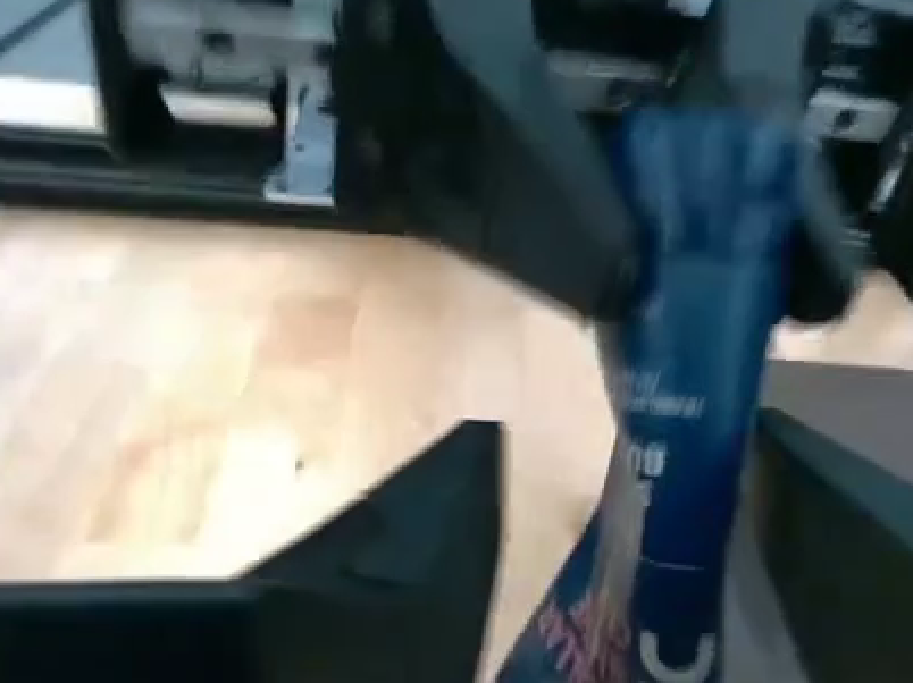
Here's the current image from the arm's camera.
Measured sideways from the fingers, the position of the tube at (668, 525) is 0.3cm right.
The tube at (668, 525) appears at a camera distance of 8.8cm.
